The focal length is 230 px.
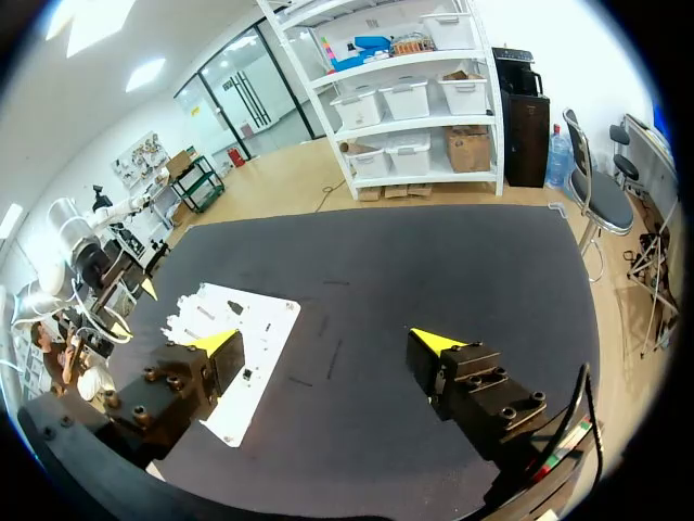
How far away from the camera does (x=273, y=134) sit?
3.199 metres

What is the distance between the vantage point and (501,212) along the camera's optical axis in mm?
321

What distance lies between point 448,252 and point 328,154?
8.060 feet

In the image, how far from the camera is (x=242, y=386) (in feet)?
0.928

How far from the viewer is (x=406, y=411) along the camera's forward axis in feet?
0.651

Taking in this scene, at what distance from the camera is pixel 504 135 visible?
1015 mm

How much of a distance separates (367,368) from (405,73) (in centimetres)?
177.1

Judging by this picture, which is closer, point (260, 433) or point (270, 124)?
point (260, 433)

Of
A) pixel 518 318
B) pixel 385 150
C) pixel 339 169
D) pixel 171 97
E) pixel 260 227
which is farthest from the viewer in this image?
pixel 171 97

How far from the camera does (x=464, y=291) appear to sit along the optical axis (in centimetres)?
26.7

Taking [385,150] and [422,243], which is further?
[385,150]

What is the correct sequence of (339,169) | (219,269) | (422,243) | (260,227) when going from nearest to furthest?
1. (422,243)
2. (219,269)
3. (260,227)
4. (339,169)

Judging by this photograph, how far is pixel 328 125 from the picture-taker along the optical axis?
1339mm

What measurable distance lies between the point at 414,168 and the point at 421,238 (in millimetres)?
1219

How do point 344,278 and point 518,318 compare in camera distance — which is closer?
point 518,318

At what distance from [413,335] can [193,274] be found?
635 millimetres

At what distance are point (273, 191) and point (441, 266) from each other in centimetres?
225.7

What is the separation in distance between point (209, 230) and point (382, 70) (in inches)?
61.35

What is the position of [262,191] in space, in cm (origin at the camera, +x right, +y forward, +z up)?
(-80.1, 244.2, 70.1)

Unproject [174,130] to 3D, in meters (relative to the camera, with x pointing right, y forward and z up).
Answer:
(-2.946, 3.006, 2.265)

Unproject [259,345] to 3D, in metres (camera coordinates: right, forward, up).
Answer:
(-0.116, 0.327, -0.144)

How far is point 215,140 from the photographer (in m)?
3.486

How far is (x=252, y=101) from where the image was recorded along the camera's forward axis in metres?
2.809
